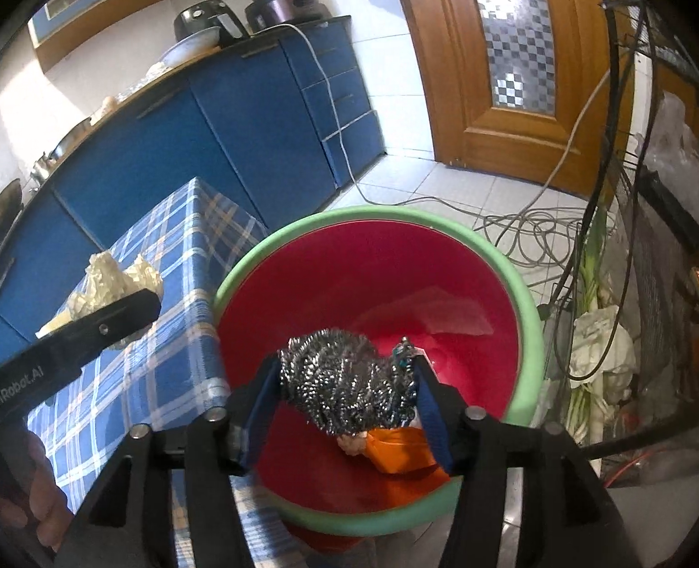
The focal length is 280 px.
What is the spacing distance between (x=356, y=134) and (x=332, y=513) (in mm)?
1311

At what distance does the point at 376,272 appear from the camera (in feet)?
0.91

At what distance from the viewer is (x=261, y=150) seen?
0.82 metres

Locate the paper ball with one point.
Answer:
(106, 279)

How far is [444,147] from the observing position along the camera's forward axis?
106.8cm

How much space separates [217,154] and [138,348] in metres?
0.73

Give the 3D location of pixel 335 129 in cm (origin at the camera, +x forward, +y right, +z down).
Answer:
(103.9, -5.9, -65.4)

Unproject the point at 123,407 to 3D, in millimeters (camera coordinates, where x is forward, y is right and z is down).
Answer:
(144, -175, 95)

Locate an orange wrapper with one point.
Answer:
(395,455)

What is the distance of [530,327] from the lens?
12.2cm

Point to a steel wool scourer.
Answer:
[345,383]

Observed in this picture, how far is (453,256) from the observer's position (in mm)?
209

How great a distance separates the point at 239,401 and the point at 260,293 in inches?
7.00

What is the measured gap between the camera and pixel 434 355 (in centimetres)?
35.9

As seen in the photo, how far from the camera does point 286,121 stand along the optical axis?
2.791ft

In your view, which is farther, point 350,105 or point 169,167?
point 350,105

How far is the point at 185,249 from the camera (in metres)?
0.25

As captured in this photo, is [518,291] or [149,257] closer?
[518,291]

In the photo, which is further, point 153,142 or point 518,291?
point 153,142

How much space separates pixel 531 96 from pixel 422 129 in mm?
563
